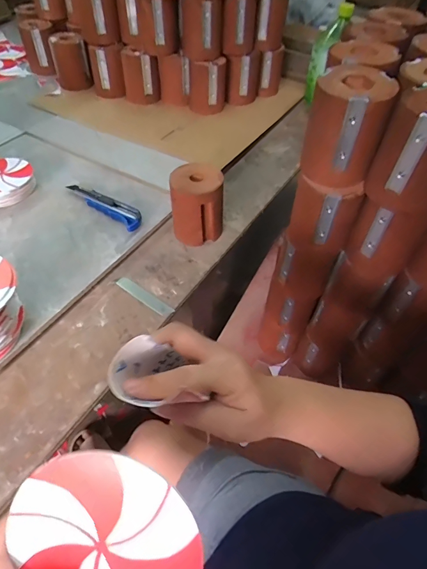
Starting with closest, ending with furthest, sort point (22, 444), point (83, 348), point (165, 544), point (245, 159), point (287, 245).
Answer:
1. point (165, 544)
2. point (22, 444)
3. point (83, 348)
4. point (287, 245)
5. point (245, 159)

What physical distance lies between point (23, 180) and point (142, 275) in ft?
0.885

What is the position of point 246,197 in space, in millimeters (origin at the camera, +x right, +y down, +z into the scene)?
(59, -156, 664)

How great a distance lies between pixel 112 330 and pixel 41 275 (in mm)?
134

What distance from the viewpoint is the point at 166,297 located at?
0.517 metres

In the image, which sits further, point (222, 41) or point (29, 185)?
point (222, 41)

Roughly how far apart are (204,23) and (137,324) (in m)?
0.624

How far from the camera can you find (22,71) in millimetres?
934

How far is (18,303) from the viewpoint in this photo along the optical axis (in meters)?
0.449

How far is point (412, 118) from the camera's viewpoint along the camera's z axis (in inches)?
13.39

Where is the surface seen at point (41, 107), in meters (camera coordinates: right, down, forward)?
(-0.391, -0.404, 0.843)

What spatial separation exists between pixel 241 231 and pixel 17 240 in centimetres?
34.4

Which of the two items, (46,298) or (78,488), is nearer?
(78,488)

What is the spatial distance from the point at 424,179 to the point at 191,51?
61.0cm

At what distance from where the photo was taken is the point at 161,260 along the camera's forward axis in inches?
22.20

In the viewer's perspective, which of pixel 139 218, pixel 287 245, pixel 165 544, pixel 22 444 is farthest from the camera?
pixel 139 218

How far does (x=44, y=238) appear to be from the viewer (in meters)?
0.559

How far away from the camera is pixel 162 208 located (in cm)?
60.4

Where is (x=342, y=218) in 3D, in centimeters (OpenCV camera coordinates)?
(15.2, -7.8, 43.6)

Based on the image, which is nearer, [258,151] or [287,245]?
[287,245]

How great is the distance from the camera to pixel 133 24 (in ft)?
2.594

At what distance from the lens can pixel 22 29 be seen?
875mm

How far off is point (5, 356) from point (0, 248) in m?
0.192
